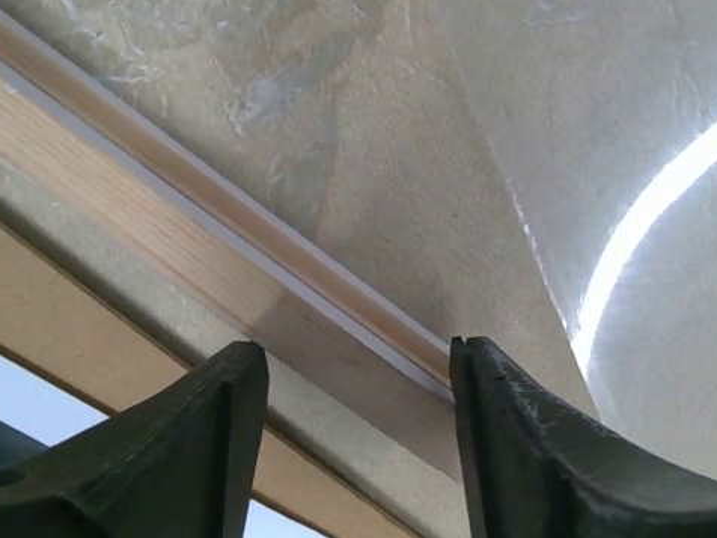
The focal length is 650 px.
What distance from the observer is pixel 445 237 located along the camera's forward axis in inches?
6.02

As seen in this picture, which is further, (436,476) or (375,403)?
(436,476)

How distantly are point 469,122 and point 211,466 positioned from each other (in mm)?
89

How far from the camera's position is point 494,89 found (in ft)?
0.464

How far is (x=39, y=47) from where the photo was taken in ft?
0.450

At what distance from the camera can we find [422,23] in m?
0.137

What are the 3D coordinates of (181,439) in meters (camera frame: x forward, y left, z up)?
(0.098, 0.026, -0.025)

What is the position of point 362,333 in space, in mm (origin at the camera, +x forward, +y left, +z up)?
(145, -1, -14)

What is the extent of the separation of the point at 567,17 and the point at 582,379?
0.291ft

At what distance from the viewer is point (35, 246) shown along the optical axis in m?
0.156

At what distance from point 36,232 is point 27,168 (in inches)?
1.21

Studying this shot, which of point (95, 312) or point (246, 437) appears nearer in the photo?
point (246, 437)

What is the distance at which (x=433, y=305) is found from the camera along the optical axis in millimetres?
159

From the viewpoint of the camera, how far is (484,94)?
142mm

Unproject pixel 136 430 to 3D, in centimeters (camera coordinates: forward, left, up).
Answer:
(9.4, 3.1, -2.3)

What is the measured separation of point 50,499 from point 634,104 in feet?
0.439

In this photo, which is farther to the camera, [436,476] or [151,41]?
[436,476]

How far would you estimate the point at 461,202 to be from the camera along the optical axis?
150mm

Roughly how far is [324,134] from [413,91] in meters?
0.022

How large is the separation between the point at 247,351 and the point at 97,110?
0.059 m

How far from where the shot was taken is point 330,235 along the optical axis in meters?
0.153
